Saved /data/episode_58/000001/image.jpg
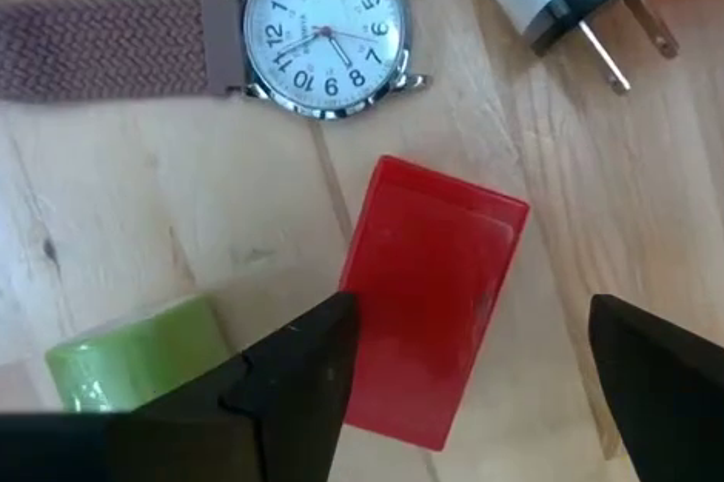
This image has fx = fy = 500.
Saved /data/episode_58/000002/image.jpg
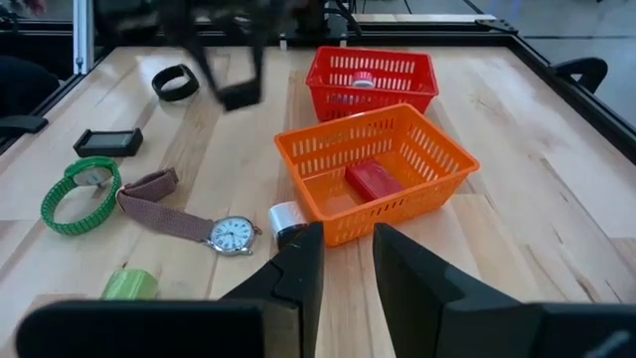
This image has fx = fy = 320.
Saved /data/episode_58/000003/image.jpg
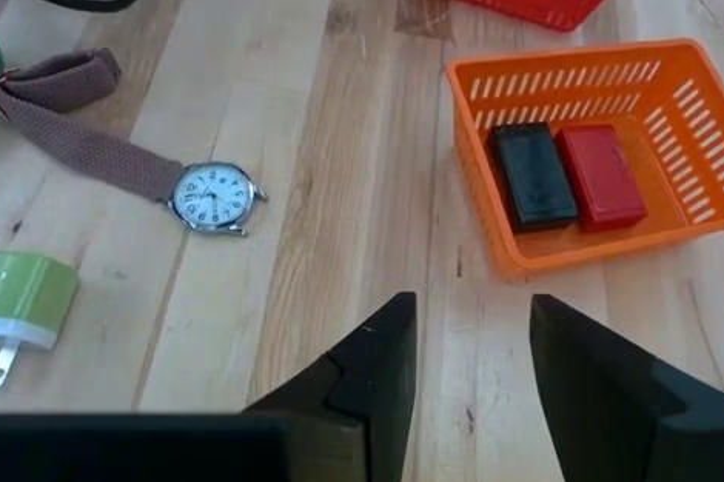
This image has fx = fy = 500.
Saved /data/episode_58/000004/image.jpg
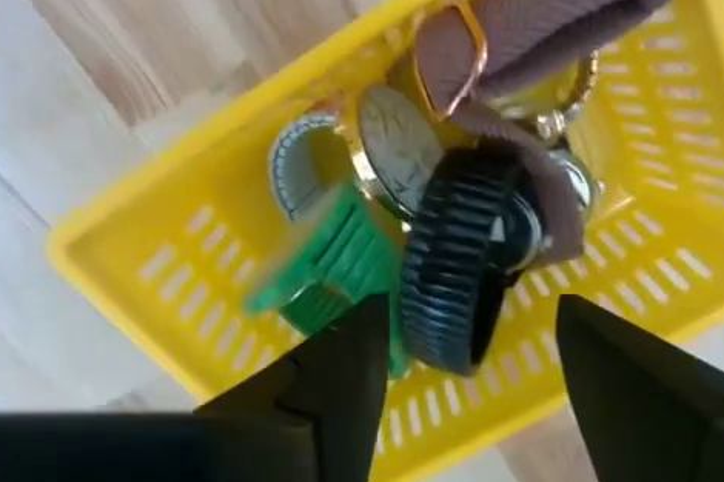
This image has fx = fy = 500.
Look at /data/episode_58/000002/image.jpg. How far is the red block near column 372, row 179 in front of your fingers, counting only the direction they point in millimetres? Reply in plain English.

Around 206 mm to go.

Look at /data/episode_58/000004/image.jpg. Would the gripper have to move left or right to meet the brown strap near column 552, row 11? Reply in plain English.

Right, no doubt.

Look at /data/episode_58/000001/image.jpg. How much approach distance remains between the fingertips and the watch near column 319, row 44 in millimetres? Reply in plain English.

I'd say 25 mm.

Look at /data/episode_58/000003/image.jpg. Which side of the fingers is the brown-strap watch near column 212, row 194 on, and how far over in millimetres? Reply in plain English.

Best guess: 120 mm to the left.

